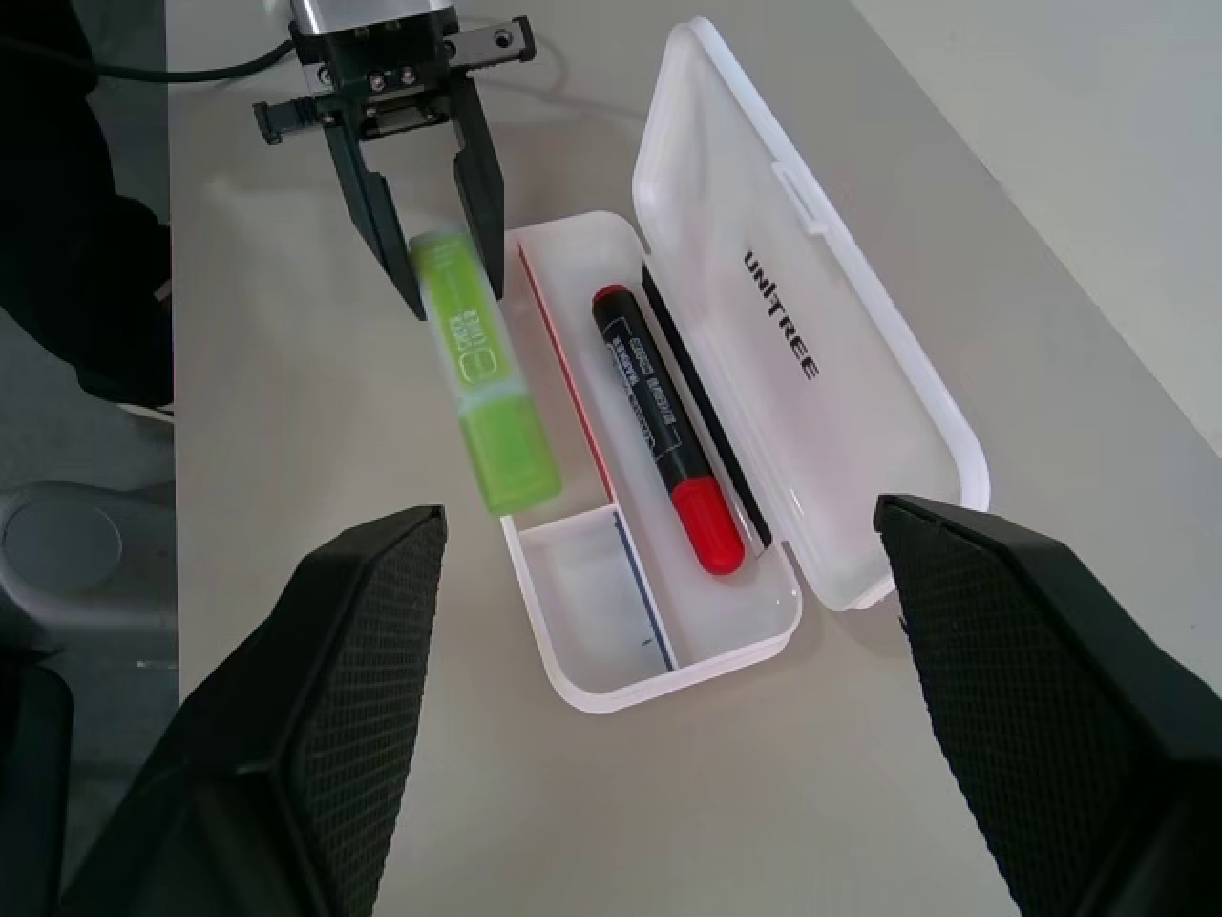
[request] What's the grasp width for the red marker located at (669, 430), in centimeters? Digits only.
[reply] 1.7
[request] What's the grasp width for the green marker located at (503, 428), in centimeters? Digits only.
[reply] 2.1
[request] Now determine: the green marker located at (503, 428) or the black strip located at (718, 438), which is farther from the camera?
[reply] black strip
